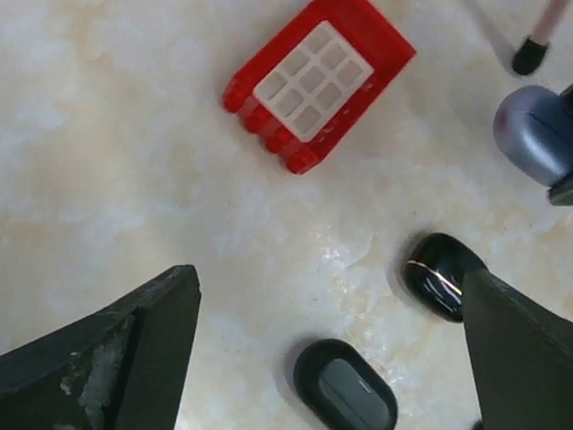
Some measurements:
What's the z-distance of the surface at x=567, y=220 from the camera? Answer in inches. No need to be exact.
15
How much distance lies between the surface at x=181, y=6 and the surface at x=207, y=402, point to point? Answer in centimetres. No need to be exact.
22
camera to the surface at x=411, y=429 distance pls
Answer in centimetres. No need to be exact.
32
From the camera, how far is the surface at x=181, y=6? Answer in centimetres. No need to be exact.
32
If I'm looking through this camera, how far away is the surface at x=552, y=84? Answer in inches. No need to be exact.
15
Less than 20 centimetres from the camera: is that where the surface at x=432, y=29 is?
no
